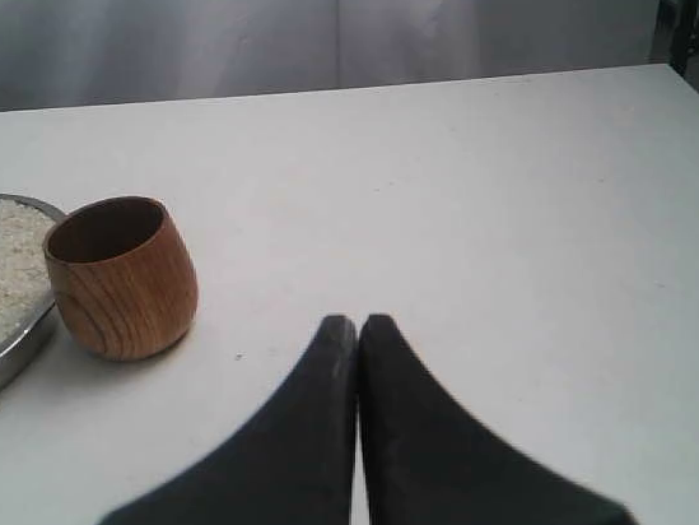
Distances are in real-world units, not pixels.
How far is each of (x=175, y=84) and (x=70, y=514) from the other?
0.715 metres

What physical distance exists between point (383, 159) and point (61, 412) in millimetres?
323

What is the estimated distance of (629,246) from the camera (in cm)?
42.8

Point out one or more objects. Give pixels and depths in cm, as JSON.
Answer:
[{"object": "cup", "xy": [121, 279], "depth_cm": 32.9}]

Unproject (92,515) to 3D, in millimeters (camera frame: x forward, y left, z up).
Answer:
(300, 119, -116)

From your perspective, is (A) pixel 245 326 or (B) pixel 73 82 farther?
(B) pixel 73 82

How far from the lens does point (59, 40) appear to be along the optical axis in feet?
2.797

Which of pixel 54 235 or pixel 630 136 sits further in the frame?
pixel 630 136

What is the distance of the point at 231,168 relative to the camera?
1.826 feet

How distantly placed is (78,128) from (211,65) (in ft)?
0.934

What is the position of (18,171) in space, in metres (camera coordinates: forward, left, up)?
(0.580, 0.306, 0.084)

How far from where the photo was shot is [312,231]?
47.1 centimetres

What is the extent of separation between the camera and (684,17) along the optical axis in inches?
33.68

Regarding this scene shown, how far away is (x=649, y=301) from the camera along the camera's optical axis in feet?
1.265

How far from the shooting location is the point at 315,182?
1.727 ft

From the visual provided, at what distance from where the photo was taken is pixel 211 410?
34.3 cm

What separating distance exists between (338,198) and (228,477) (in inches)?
17.41

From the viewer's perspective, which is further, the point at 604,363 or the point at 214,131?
the point at 214,131
